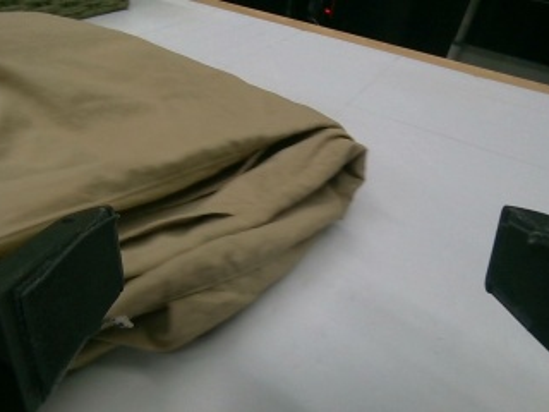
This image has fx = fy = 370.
Of the surface at (x=506, y=91) and the surface at (x=124, y=339), which has the smaller depth? Reply in plain English. -> Between the surface at (x=506, y=91) and the surface at (x=124, y=339), the one more in the foreground is the surface at (x=124, y=339).
Give me the depth of the surface at (x=211, y=381). Report lengths in millimeters. Reply in plain English. -> In this image, the depth of the surface at (x=211, y=381) is roughly 134mm.
Can you tell if the surface at (x=500, y=393) is more than 300mm away from the camera? Reply YES or NO. -> NO.
